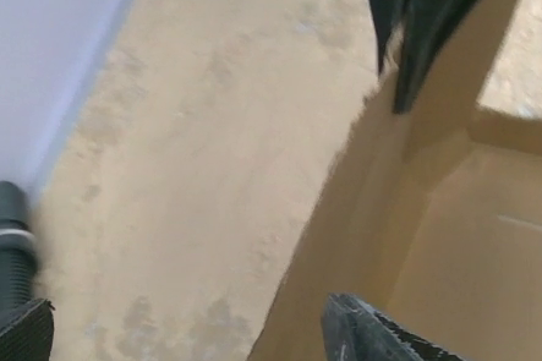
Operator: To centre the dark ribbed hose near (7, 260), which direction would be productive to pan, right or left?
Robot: Left.
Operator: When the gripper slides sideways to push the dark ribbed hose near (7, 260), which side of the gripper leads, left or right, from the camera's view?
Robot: Left.
